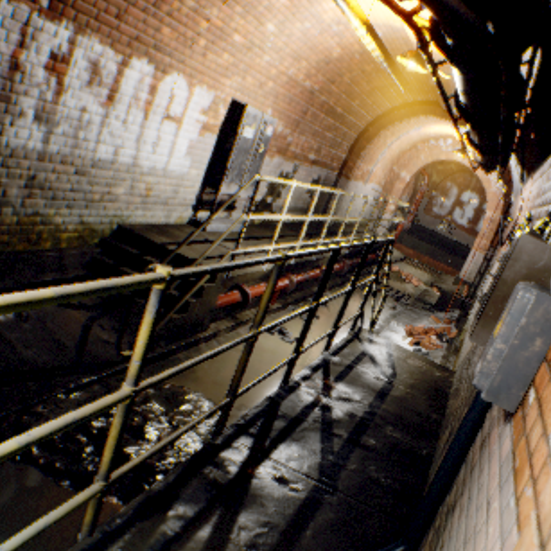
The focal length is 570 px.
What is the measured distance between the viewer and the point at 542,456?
122cm

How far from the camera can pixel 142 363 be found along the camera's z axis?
2370mm

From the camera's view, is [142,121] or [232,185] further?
[232,185]

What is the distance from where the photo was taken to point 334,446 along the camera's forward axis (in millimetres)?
4051

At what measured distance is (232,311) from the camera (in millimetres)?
8827

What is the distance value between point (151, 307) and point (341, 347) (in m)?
4.27

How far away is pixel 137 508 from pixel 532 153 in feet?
18.8

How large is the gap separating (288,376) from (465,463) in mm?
2493

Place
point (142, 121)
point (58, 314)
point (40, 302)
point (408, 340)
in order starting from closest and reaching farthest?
1. point (40, 302)
2. point (58, 314)
3. point (142, 121)
4. point (408, 340)

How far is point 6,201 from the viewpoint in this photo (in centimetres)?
622

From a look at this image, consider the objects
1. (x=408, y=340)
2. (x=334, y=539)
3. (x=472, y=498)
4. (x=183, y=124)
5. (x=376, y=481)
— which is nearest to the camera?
(x=472, y=498)

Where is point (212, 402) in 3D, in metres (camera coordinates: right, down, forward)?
(-0.63, 1.38, 6.20)

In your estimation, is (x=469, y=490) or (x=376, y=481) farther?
(x=376, y=481)

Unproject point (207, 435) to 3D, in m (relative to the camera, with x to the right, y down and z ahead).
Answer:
(-0.62, 1.54, 5.50)

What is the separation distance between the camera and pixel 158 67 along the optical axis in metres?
7.36

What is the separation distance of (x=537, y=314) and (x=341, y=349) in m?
4.62

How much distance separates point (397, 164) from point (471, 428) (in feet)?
63.9

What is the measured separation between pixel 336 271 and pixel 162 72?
7602 mm

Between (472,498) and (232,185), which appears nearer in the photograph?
(472,498)

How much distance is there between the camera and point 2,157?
236 inches

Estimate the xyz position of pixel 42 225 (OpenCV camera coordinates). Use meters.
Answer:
(-2.31, -0.42, 6.75)

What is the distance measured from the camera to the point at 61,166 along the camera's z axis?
6.68 meters

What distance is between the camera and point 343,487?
3543 millimetres
